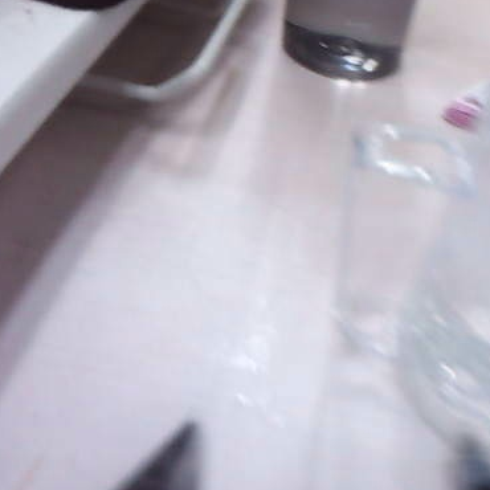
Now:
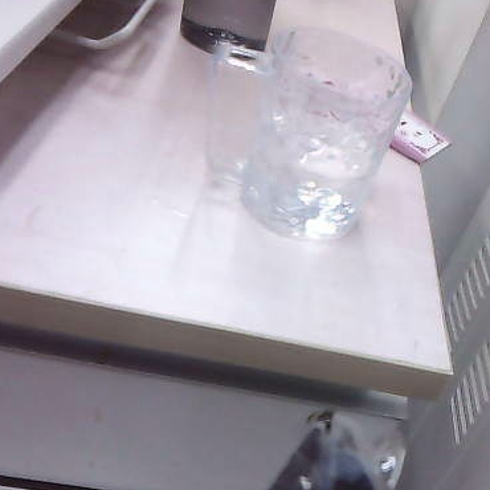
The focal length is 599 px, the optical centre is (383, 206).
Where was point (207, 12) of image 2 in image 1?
[320, 12]
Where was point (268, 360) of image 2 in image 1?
out of view
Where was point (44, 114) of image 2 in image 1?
[69, 232]
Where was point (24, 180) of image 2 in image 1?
[15, 400]
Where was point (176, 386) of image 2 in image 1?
out of view
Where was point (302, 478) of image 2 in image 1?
on the gripper
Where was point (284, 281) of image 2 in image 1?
out of view
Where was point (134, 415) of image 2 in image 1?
out of view
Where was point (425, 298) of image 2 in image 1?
out of view
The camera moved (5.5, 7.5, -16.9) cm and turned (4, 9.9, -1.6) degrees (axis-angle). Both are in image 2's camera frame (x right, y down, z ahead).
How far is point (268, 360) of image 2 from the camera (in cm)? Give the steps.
In image 1: out of view, so can't triangulate
Estimated depth ≈ 29.7 cm
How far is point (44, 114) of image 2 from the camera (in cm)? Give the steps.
In image 1: (69, 232)
Lens distortion: small
Without the rotation = (69, 232) rotated by (-4, -9.9, 1.6) degrees = (-81, 268)
Disparity in y = 268 − 114 = 154 px
Pixels from centre = 268 − 206 = 62 px
Depth = (focal length × move down − pixels from centre × move ahead) ÷ disparity = (599 × 7.5 − 62 × (-16.9)) ÷ 154 = (4492.5 − (-1047.8)) ÷ 154 = 5540.3 ÷ 154 = 36.0 cm
